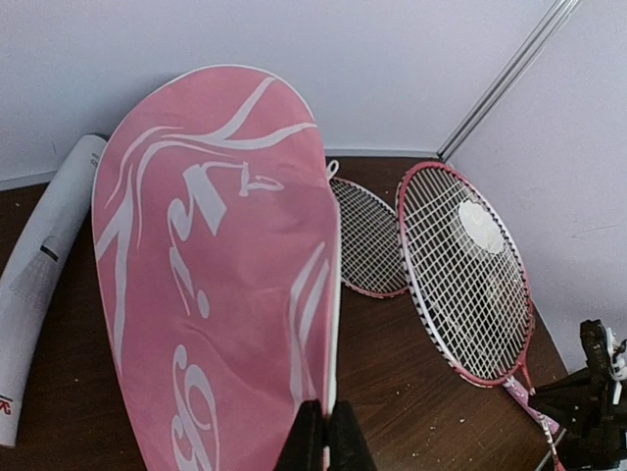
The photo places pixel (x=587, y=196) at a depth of 552 mm.
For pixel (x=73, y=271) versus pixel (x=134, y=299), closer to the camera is pixel (x=134, y=299).
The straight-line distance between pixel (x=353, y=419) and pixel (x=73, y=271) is 399 mm.
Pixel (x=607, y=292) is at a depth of 531 mm.
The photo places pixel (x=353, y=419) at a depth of 79 mm.
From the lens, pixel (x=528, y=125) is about 640 mm away.
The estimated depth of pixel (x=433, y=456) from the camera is 370 mm.
